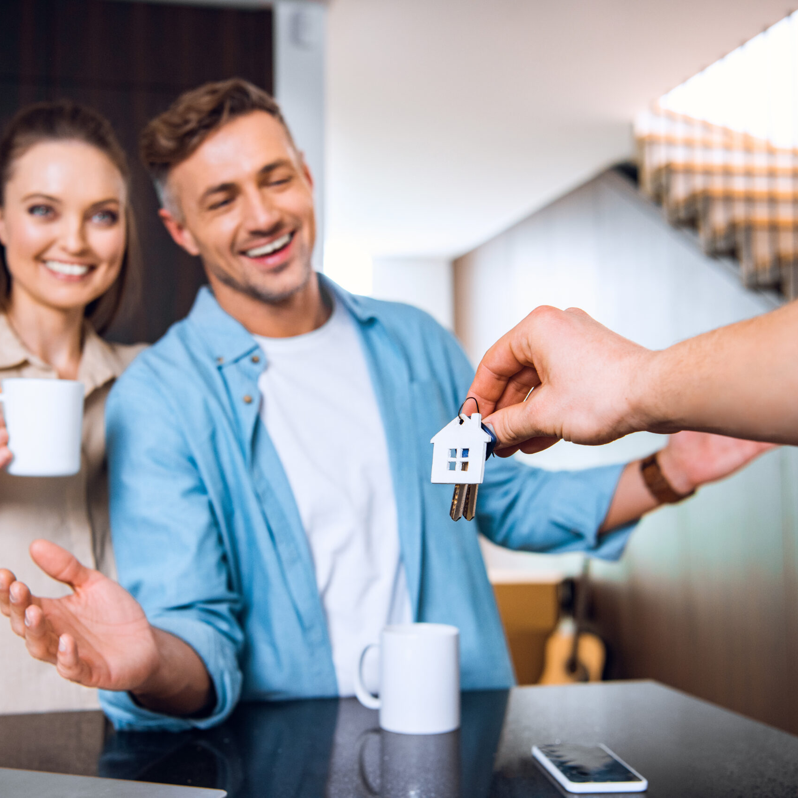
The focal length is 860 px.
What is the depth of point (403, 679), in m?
0.896
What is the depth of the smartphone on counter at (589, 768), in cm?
76.4
